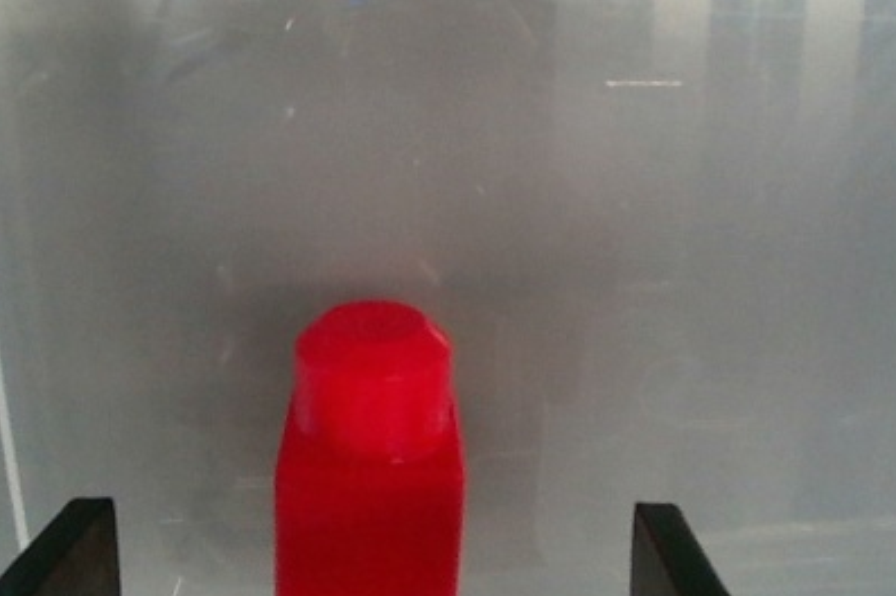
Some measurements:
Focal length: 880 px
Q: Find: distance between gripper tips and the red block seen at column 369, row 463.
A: 3 cm
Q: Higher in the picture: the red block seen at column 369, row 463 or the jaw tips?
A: the red block seen at column 369, row 463
